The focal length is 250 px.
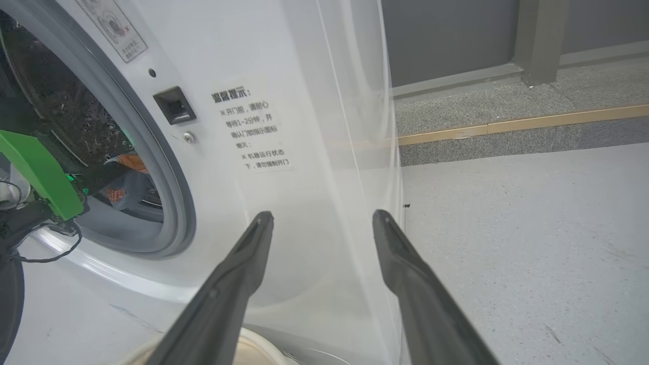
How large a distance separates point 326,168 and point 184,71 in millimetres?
90

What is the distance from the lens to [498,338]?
414mm

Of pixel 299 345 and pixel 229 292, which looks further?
pixel 299 345

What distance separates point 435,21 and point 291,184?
1016mm

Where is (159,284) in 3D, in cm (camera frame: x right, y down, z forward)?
(-24.9, 15.6, 37.5)

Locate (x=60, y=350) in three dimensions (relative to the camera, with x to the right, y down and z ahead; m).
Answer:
(-0.743, 0.475, 0.655)

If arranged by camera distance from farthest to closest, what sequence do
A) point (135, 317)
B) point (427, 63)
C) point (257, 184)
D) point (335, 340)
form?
point (427, 63) → point (135, 317) → point (335, 340) → point (257, 184)

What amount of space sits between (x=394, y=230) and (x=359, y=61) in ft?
0.608

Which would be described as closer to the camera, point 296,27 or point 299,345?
point 296,27

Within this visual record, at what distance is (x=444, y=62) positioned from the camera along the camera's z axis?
0.952 metres

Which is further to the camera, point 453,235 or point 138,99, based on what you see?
point 453,235

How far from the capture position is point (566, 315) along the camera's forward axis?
415mm

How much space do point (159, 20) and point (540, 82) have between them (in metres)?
1.124

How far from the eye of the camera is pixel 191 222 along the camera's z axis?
0.823 feet

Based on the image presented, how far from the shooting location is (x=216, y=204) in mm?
220

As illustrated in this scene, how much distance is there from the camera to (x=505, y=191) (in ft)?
2.181

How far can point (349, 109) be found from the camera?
0.182 metres

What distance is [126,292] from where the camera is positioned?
1.332 feet

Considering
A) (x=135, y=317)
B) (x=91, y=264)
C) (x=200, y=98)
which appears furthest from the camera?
(x=135, y=317)

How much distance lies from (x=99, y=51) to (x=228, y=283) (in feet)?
0.597

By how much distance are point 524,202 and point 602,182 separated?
0.692ft

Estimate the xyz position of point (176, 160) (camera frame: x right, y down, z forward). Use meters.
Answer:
(-0.118, -0.017, 0.200)

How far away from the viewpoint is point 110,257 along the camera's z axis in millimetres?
377
